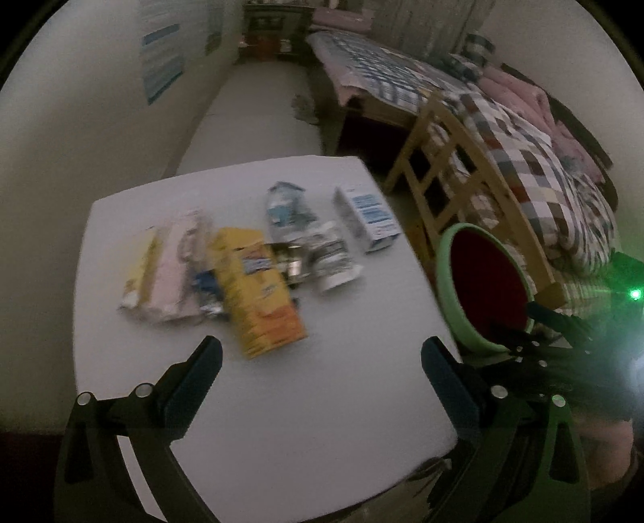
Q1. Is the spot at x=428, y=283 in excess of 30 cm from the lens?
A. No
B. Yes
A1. B. Yes

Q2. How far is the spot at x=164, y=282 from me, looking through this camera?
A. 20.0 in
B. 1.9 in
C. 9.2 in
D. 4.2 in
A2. C. 9.2 in

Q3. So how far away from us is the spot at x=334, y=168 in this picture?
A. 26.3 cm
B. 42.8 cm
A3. B. 42.8 cm

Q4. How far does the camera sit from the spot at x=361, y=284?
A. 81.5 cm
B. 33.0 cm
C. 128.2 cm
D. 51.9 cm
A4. B. 33.0 cm

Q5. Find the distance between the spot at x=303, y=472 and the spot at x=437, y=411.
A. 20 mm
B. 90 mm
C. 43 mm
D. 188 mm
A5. D. 188 mm

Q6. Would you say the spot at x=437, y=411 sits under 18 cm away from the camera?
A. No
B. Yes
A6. A. No

